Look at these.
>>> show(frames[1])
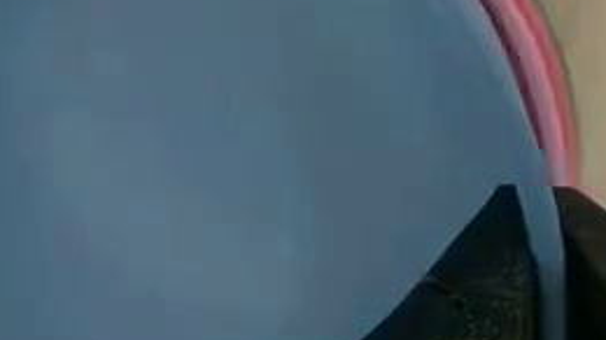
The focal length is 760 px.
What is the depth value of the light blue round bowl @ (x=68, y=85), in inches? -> 5.5
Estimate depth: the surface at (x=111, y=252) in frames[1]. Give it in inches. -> 5.9
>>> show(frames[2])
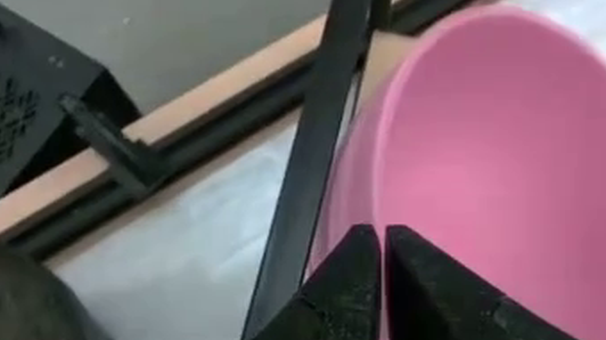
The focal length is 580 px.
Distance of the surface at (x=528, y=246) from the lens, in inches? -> 6.8
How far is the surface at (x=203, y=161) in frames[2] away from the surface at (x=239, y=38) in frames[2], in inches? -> 40.5
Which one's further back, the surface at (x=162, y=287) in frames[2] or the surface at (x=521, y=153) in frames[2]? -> surface at (x=162, y=287) in frames[2]
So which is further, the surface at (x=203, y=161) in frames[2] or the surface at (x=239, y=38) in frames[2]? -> surface at (x=239, y=38) in frames[2]
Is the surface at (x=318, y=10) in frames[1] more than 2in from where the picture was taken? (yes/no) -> Yes
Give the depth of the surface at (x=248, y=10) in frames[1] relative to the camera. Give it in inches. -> 4.6
